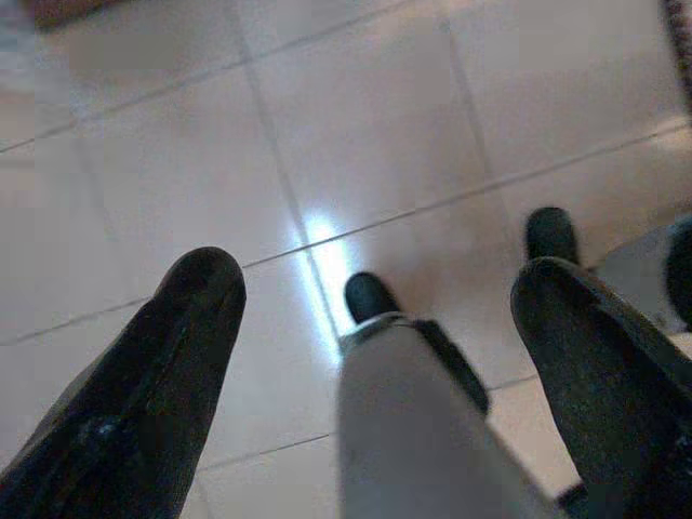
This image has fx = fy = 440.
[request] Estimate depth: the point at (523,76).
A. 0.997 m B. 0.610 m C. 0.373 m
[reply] B
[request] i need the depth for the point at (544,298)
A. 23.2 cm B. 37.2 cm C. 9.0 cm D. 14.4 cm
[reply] C
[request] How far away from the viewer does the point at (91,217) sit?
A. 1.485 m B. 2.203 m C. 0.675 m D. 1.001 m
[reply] C
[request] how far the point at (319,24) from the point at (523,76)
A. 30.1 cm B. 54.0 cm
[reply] A
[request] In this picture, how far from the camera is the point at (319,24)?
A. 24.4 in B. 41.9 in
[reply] A
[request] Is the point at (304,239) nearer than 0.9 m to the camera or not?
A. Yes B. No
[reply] A
